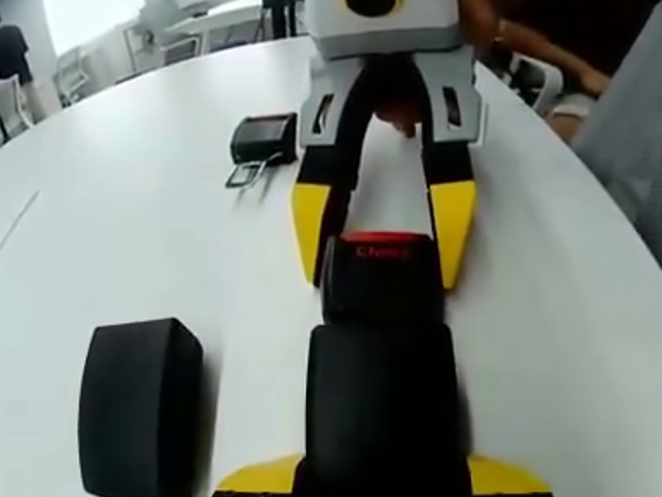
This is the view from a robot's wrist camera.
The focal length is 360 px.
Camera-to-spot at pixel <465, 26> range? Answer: 17.0cm
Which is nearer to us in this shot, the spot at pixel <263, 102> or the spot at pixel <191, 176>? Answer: The spot at pixel <191, 176>
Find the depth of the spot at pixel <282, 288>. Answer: 18.1cm
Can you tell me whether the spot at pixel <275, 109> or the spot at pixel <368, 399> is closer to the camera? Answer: The spot at pixel <368, 399>
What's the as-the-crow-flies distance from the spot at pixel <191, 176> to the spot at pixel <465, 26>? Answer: 22.3cm
